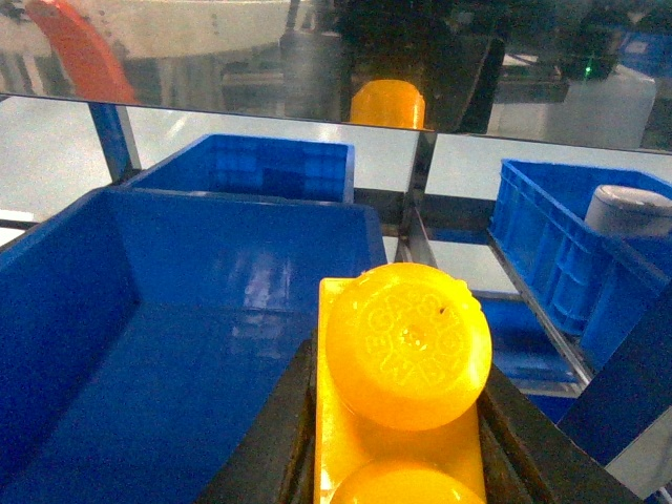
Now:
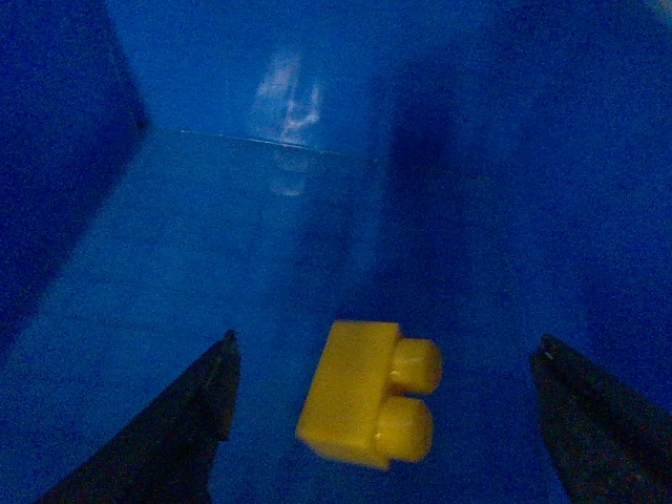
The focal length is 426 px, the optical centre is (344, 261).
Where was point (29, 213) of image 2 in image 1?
[72, 346]
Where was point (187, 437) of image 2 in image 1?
on the gripper
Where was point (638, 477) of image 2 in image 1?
on the gripper
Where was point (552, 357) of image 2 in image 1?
on the gripper
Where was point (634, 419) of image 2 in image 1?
on the gripper
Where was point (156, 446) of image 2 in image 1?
on the gripper
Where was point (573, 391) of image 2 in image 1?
on the gripper
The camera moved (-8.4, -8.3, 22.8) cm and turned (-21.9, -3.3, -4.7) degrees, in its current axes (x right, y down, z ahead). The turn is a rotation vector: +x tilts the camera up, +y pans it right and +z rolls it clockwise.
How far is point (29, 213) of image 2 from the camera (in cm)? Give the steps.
Match in image 1: (72, 346)
Lens distortion: small
With the camera's turn undone = (72, 346) rotated by (21.9, 3.3, 4.7) degrees = (104, 160)
Shift in x = 104 - 29 = 75 px
Pixels from centre = 104 - 344 = -240 px
Depth = (focal length * move right - pixels from centre * move ahead) / shift = (426 * (-8.4) - (-240) * 22.8) / 75 = (-3578.4 - (-5472)) / 75 = 1893.6 / 75 = 25.2 cm
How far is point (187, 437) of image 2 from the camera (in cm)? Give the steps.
Match in image 1: it moves with the camera, so can't triangulate
Estimated depth ≈ 7.5 cm
